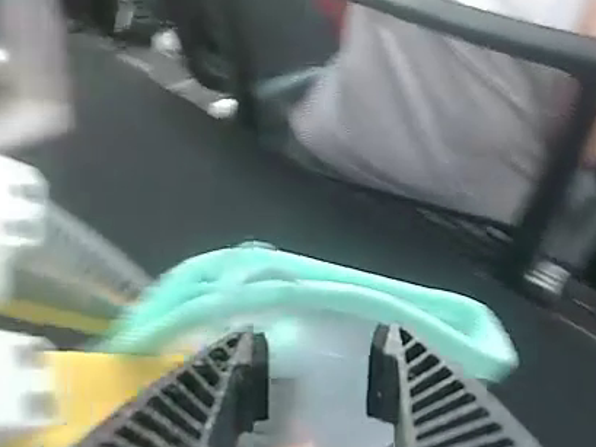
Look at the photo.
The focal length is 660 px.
Between the point at (236, 370) and the point at (299, 194), the one lying at greater depth is the point at (299, 194).
The depth of the point at (102, 446) is 9.3 cm.
The point at (429, 363) sits 11.7 cm from the camera.
The point at (163, 112) and the point at (246, 373) differ in depth, and the closer of them is the point at (246, 373).
The depth of the point at (110, 92) is 63.6 cm.
The estimated distance from the point at (102, 446) to the point at (246, 373) is 3.2 cm.
The point at (236, 370) and the point at (110, 92) sit about 56.6 cm from each other.
